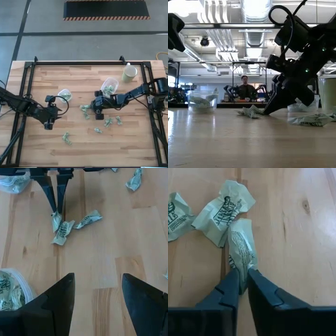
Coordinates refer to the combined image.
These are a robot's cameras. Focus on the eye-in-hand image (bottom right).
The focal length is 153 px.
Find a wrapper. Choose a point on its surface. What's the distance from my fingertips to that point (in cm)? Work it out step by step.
Where the fingertips would meet: pixel (246, 276), depth: about 10.9 cm
Wrapper: pixel (246, 267), depth: about 10.6 cm
Ahead = object depth - fingertip depth = 10.6 - 10.9 = -0.3 cm
Right of the fingertips: about 0.0 cm
Down from the fingertips: about -0.7 cm
Distance = sqrt(ahead^2 + right^2 + down^2) = sqrt((-0.3)^2 + 0.0^2 + (-0.7)^2) = 0.8 cm
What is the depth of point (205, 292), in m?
0.103
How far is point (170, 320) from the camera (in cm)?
3.4
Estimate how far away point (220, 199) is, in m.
0.122
